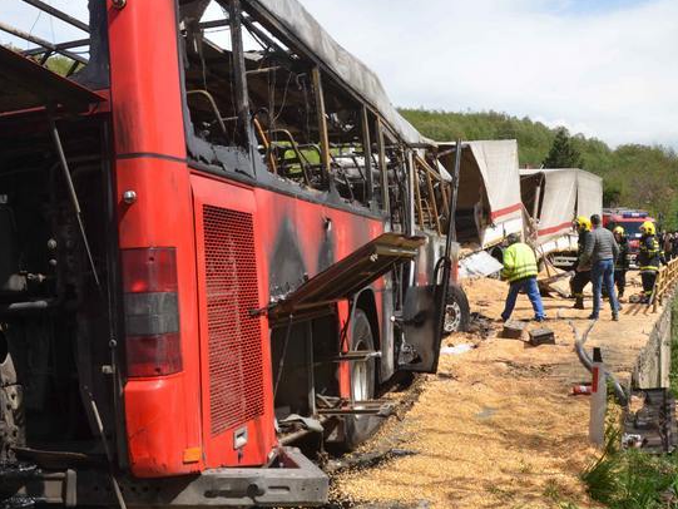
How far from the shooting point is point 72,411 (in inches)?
157

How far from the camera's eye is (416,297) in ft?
23.6

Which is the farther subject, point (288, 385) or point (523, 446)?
point (523, 446)

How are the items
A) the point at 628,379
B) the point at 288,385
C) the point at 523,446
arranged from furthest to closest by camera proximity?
the point at 628,379
the point at 523,446
the point at 288,385

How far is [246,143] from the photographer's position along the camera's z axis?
15.1 feet

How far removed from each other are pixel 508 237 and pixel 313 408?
44.3 feet

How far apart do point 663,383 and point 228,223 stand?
1192 cm

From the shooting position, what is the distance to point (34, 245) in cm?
386

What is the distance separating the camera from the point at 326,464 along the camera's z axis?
594 centimetres

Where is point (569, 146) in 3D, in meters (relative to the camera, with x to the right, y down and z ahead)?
(15.38, -7.25, 55.51)

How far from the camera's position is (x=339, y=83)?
6359mm

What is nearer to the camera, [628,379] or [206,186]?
[206,186]

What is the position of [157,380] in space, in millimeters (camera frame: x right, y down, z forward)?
(-778, 539, 3467)

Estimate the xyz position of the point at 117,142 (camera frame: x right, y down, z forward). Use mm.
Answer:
(-958, -484, 3486)

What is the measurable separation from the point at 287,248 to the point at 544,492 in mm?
2357

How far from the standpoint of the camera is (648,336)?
38.5 feet

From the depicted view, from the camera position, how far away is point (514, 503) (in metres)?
5.27

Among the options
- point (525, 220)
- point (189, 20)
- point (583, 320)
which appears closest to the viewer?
point (189, 20)

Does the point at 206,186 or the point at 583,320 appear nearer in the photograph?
the point at 206,186

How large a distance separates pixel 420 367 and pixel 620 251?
1126 centimetres

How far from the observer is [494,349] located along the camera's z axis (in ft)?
36.9

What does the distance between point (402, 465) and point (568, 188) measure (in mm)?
18294

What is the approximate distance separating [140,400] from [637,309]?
13481 mm
